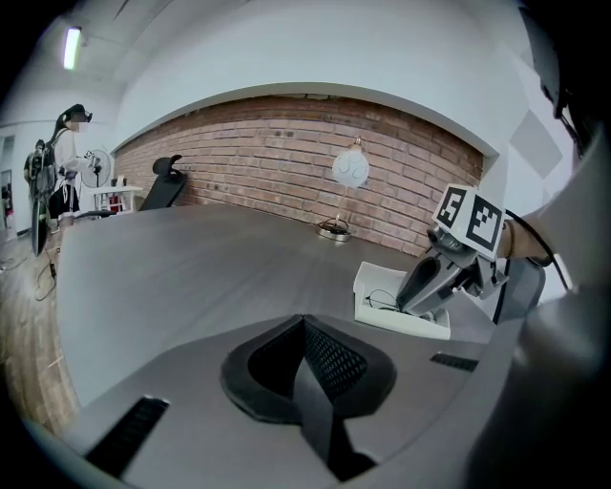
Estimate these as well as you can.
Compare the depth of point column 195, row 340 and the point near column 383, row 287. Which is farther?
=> The point near column 383, row 287.
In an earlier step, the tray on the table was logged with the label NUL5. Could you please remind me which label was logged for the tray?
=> The tray was logged with the label NUL5.
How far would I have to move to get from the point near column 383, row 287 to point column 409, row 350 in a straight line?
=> 0.112 metres.
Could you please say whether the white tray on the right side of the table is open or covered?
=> The white tray is open at the top.
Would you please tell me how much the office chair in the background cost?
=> I'm sorry, but the chair's price can't be told from this photo.
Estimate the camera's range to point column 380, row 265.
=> 0.411 metres.
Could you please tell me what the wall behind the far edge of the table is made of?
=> It is a wall of reddish-brown bricks.
